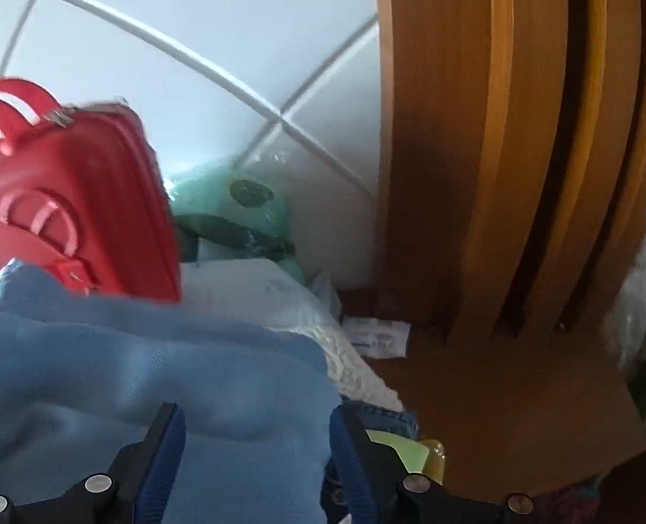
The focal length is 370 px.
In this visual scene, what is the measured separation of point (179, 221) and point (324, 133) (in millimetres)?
241

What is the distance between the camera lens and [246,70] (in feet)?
1.46

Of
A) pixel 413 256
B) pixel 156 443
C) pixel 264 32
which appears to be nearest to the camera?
pixel 156 443

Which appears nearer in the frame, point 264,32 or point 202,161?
point 264,32

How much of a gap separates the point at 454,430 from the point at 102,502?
0.54m

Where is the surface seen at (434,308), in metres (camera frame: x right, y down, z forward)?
(0.183, 0.070, 0.574)

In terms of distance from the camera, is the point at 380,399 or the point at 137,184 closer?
the point at 137,184

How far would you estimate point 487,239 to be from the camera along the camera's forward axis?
46.3cm

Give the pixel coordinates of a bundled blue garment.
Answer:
[123,387]

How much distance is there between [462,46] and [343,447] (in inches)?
16.43

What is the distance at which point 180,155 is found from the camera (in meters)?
0.50

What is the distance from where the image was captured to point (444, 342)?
0.60 m

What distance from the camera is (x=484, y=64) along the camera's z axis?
1.153 ft

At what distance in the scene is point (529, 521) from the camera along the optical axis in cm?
5.6

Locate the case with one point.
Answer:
(40,221)

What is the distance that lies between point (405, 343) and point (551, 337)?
318 millimetres

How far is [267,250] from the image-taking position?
49.4 centimetres

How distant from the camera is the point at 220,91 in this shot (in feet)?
1.50

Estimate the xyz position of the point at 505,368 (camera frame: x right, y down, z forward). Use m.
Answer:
(0.324, 0.170, 0.564)
